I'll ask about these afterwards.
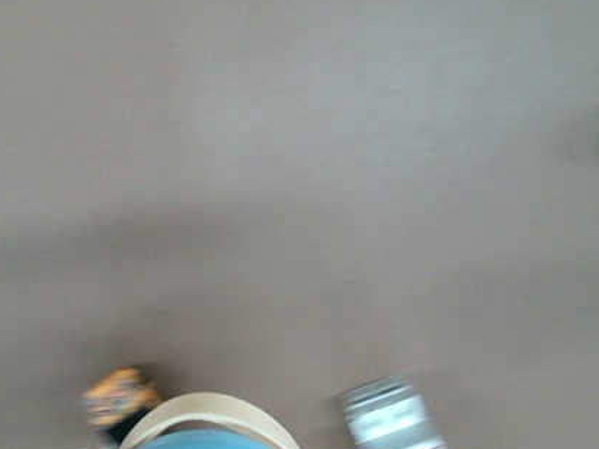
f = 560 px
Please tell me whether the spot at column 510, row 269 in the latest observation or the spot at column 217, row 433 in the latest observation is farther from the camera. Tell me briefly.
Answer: The spot at column 510, row 269 in the latest observation is farther.
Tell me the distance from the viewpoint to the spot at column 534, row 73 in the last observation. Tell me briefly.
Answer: Around 35.4 centimetres.
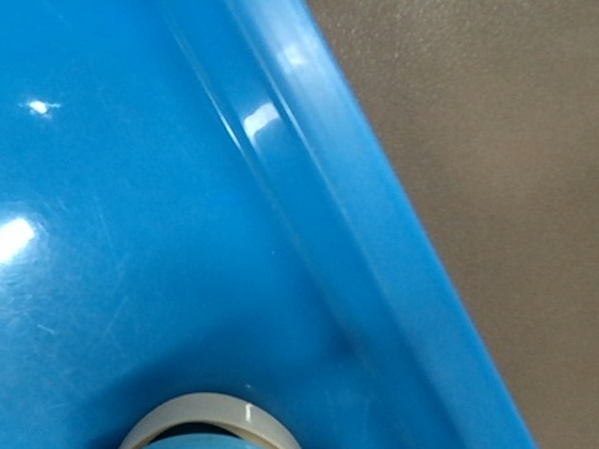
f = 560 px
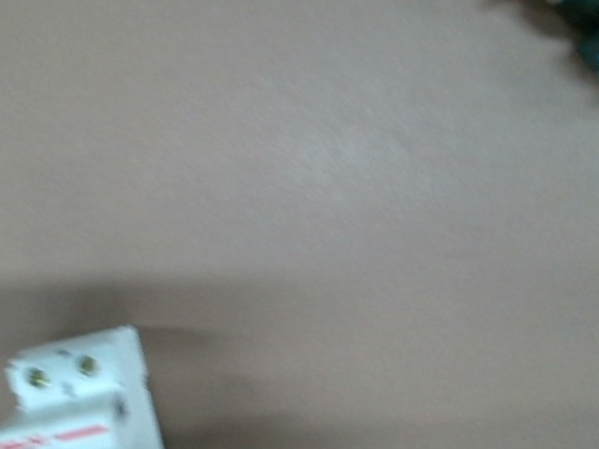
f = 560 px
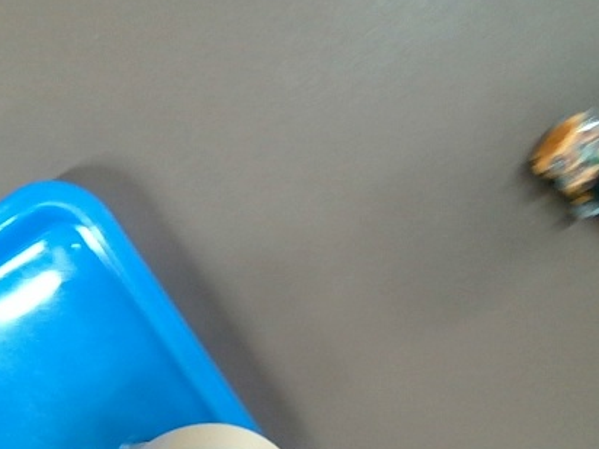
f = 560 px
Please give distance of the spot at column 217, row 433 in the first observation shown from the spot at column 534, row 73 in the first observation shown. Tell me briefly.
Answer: It comes to 30.4 centimetres.
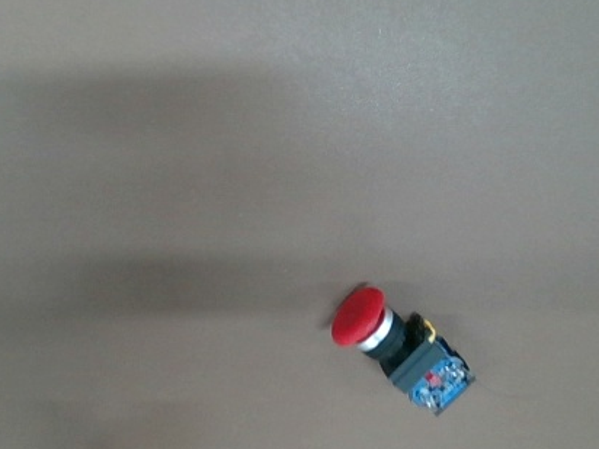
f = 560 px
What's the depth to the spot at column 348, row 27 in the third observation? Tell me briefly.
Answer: Close to 22.8 centimetres.
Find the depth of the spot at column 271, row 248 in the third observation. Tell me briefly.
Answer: The camera is 22.4 centimetres from the spot at column 271, row 248 in the third observation.
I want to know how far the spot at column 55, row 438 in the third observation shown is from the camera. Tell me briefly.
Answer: Roughly 15.2 centimetres.
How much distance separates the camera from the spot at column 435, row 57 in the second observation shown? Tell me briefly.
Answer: Roughly 14.7 centimetres from the viewpoint.
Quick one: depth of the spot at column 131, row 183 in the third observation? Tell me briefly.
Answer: Around 21.8 centimetres.
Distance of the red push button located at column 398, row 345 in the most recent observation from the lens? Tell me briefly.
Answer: Its depth is about 31.2 centimetres.
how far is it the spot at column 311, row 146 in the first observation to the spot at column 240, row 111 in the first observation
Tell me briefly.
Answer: Approximately 4.8 centimetres.
